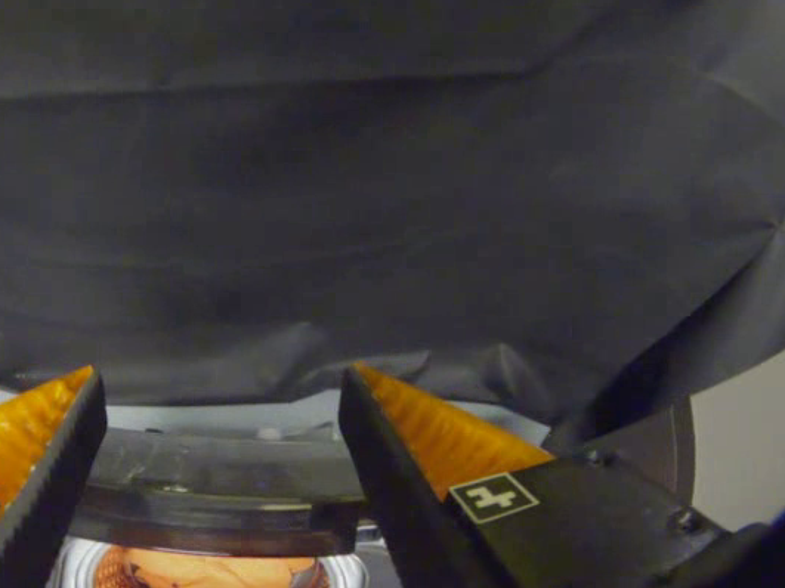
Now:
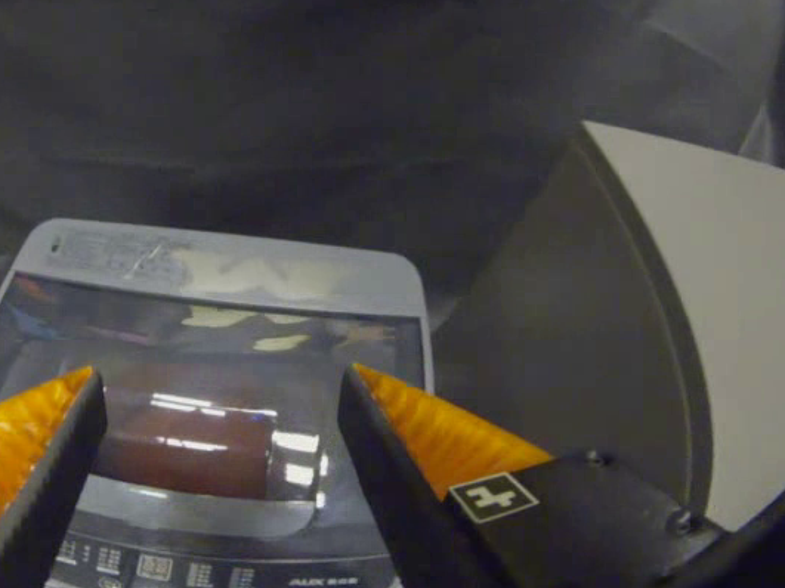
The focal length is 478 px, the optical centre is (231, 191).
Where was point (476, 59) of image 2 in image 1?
[527, 146]
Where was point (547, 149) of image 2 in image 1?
[589, 223]
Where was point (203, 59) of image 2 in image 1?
[184, 173]
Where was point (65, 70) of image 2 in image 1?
[14, 188]
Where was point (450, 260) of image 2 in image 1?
[471, 320]
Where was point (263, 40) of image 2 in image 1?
[262, 149]
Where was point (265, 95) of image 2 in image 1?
[266, 205]
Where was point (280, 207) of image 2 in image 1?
[288, 298]
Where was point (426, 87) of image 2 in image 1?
[464, 181]
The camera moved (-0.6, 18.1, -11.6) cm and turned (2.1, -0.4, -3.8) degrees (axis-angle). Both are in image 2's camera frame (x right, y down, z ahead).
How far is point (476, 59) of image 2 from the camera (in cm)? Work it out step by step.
In image 1: (527, 146)
Lens distortion: too large to triangulate
Depth ≈ 54.2 cm
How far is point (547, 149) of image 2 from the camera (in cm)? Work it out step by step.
In image 1: (589, 223)
Lens distortion: too large to triangulate
Depth ≈ 65.2 cm
